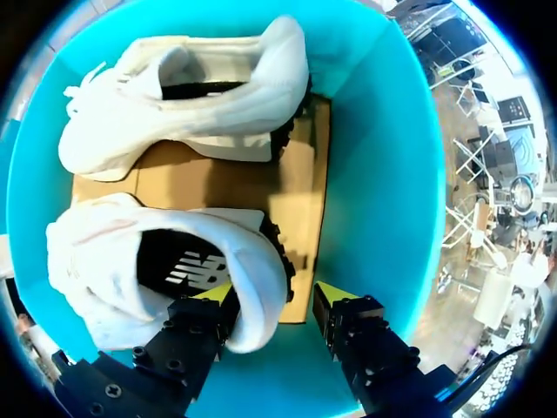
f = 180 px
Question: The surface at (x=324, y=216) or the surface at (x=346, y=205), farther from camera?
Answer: The surface at (x=324, y=216)

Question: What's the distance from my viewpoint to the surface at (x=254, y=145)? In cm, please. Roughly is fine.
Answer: 15 cm

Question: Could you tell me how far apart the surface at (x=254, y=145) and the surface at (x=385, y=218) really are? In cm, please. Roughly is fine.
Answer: 12 cm

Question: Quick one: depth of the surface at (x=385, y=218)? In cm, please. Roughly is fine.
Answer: 10 cm

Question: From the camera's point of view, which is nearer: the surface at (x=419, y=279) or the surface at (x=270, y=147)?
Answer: The surface at (x=419, y=279)

